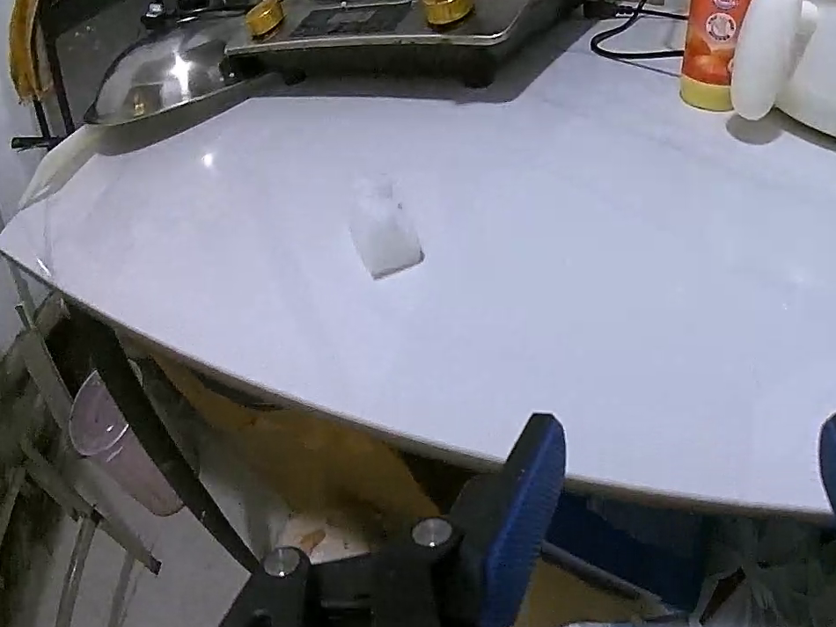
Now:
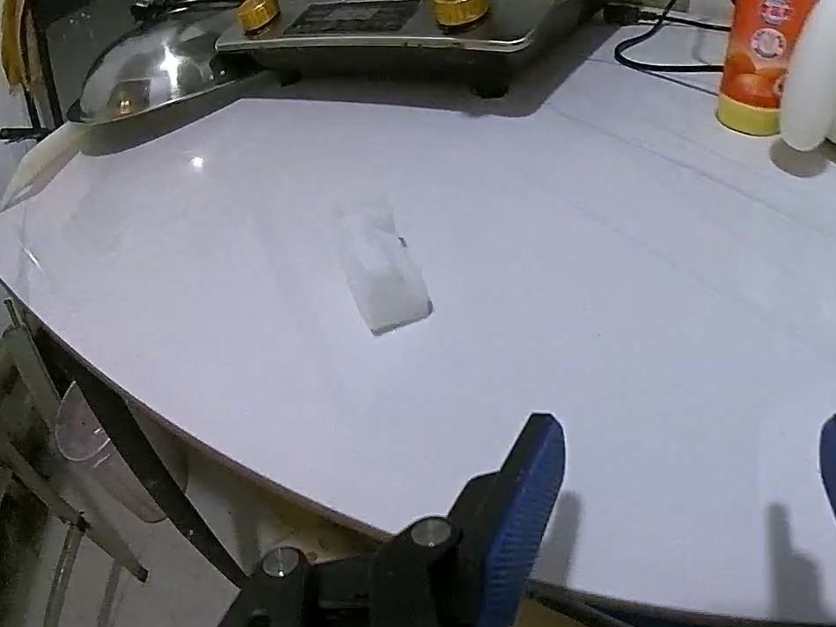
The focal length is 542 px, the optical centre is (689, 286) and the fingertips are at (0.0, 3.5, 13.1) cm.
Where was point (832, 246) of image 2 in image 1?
[778, 201]
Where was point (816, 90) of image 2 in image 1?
[759, 66]
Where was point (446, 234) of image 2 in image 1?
[441, 208]
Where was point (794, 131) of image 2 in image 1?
[744, 104]
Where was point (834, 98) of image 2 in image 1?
[777, 73]
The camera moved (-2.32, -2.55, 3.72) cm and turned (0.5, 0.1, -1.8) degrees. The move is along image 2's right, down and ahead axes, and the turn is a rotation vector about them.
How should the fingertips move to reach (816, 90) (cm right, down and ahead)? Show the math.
Same point in image 1: (759, 66)
Lens distortion: small
Corrected for the turn = (759, 66) rotated by (-0.5, -0.1, 1.8) degrees = (765, 74)
Disparity in x = 765 − 816 = -51 px
Pixels from centre = 765 − 689 = 76 px
Depth = (focal length × move right − pixels from centre × move ahead) ÷ disparity = (542 × (-2.32) − 76 × 3.72) ÷ (-51) = (-1257.44 − 282.72) ÷ (-51) = -1540.16 ÷ (-51) = 30.2 cm
Right of the camera ≈ 7.6 cm
Down from the camera ≈ -11.7 cm
From the fingertips = (right, down, depth) − fingertips = (7.6, -11.7, 30.2) − (0.0, 3.5, 13.1) = (7.6, -15.2, 17.1) cm
Between the fingers? no
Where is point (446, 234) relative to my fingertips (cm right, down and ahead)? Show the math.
Same point in image 1: (441, 208)
Lens distortion: too large to triangulate
Depth ≈ 25.2 cm
Right of the camera ≈ -12.2 cm
Down from the camera ≈ -2.6 cm
From the fingertips = (right, down, depth) − fingertips = (-12.2, -2.6, 25.2) − (0.0, 3.5, 13.1) = (-12.2, -6.1, 12.1) cm
Between the fingers? no
